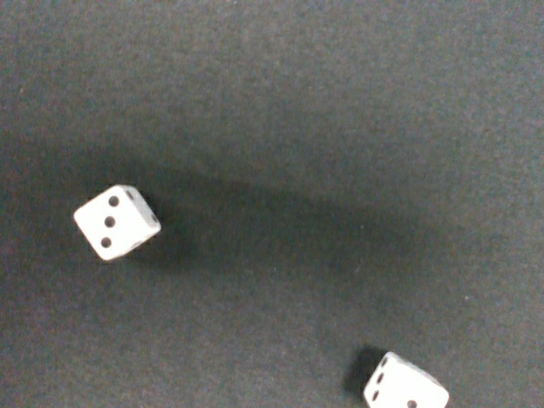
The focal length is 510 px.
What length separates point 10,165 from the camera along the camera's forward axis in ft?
0.523

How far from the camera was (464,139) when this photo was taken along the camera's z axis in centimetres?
15.7

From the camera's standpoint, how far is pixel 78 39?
0.159 metres

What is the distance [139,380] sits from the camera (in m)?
0.159

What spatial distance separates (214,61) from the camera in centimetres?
15.9

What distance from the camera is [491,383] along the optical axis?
15.7 cm

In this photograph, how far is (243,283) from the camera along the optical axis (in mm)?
158

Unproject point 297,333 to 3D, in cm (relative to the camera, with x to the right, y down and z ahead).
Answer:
(0.7, 3.9, 15.8)

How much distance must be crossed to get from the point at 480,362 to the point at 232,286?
0.256ft

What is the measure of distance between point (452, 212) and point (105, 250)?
0.102 meters

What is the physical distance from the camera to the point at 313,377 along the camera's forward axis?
0.518 feet

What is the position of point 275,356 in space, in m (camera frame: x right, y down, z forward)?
(0.001, 0.046, 0.158)

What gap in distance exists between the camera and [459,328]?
157 millimetres

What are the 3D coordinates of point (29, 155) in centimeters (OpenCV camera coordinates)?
(-7.4, -1.5, 15.9)

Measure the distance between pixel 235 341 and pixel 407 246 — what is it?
6.0cm

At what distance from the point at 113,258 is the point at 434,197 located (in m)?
0.100

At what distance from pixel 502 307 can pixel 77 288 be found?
129 millimetres

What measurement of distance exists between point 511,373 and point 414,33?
0.349 feet
